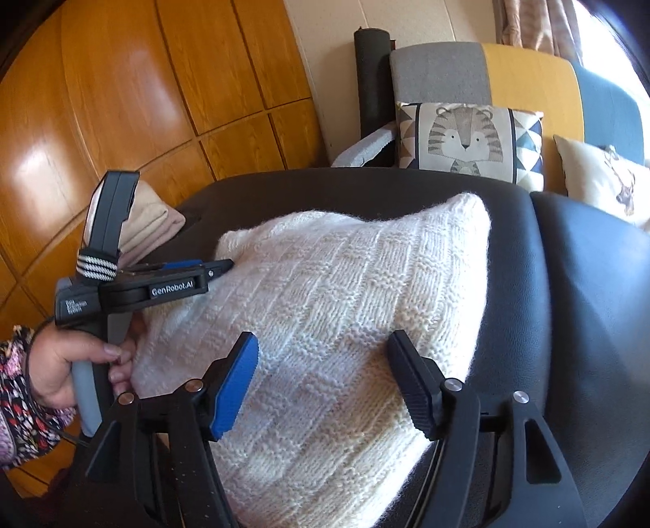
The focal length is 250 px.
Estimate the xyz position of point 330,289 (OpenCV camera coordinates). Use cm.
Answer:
(0.5, 1.2, 14.7)

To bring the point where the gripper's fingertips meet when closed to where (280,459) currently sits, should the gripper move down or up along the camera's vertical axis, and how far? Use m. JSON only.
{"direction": "down", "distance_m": 0.057}

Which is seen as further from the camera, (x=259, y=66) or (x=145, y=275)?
(x=259, y=66)

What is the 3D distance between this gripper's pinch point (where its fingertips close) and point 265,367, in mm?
37

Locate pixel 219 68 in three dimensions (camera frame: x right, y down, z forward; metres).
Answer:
(-0.405, -0.793, 0.692)

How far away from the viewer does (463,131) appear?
0.604 m

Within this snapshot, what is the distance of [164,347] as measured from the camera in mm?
163

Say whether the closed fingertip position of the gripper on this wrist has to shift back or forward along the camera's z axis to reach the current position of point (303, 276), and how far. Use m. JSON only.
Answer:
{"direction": "forward", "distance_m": 0.033}

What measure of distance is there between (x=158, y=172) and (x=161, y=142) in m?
0.103

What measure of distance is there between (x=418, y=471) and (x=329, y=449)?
0.072m

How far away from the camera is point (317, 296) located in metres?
0.146

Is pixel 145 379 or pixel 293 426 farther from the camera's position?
pixel 145 379

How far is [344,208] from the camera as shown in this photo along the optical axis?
36.8cm

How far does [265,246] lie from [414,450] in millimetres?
188

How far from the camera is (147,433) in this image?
2.09 inches

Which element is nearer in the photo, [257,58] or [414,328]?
[414,328]

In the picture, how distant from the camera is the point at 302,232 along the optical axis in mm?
209

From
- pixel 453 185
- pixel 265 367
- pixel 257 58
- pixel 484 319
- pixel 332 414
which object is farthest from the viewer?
pixel 257 58

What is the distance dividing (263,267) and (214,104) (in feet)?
2.994

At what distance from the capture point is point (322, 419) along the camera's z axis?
0.333ft

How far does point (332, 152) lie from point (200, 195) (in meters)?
0.943

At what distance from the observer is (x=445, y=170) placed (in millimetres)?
680

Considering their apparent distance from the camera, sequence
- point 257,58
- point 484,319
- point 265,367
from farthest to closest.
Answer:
point 257,58 → point 484,319 → point 265,367

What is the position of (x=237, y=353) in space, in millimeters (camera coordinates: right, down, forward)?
(-35, 36, 97)

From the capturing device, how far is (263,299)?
0.525 ft

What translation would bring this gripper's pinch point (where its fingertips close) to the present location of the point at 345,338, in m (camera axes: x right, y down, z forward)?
(0.011, -0.001, -0.006)

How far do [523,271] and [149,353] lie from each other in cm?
35.6
